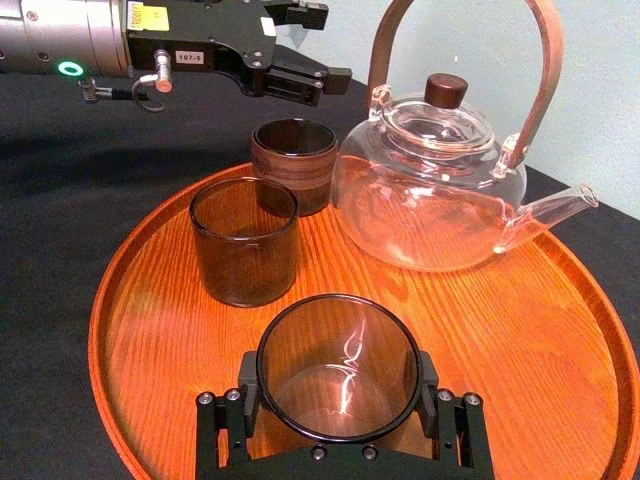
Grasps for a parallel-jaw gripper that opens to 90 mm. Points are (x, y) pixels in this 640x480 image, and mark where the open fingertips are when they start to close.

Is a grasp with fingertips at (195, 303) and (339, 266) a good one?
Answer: No

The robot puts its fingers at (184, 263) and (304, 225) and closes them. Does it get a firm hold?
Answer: Yes

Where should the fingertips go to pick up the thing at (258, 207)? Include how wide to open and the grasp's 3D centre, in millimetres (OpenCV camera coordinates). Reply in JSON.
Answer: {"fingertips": [[179, 246], [312, 235]], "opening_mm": 88, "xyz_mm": [-50, -4, 265]}

